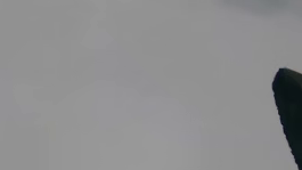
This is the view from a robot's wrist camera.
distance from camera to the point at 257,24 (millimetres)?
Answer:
It's about 450 mm away.
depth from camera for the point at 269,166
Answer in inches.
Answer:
Its depth is about 11.7 in.
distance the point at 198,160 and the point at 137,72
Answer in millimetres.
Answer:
I'd say 106 mm.
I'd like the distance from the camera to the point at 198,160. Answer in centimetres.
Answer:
I'd say 28.8 cm.
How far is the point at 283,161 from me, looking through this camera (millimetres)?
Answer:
About 302 mm.
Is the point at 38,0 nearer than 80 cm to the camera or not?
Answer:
yes
